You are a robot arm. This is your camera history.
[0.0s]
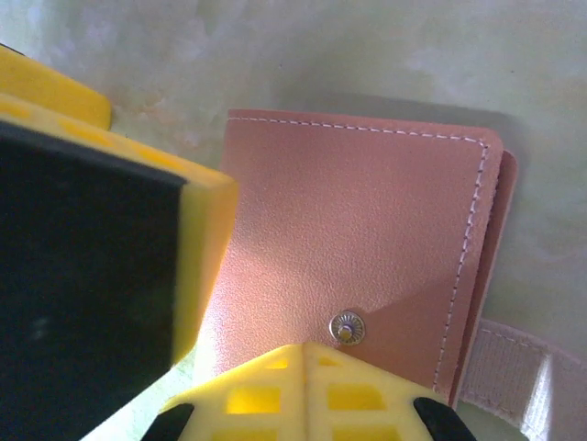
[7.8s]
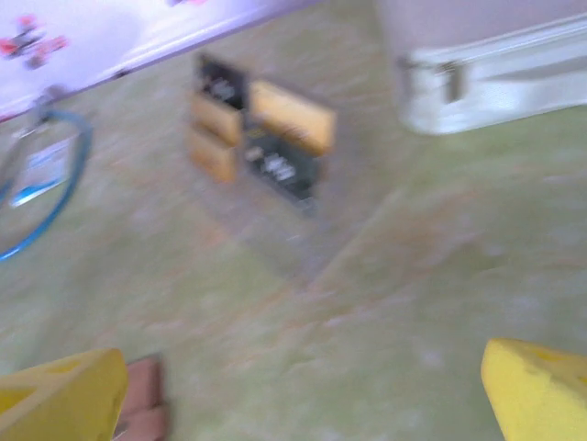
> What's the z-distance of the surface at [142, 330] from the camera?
Around 347 millimeters.
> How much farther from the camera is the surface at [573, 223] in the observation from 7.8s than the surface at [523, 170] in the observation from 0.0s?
175 millimeters.
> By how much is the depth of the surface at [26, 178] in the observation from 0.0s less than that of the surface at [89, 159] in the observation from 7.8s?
490 millimeters.
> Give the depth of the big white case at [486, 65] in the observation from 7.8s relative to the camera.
Around 259 millimeters.
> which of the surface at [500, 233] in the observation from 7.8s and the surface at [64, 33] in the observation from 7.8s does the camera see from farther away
The surface at [64, 33] in the observation from 7.8s.
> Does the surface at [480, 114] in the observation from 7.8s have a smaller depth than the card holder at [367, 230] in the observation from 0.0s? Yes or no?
No.
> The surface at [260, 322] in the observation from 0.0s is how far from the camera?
Around 98 millimeters.
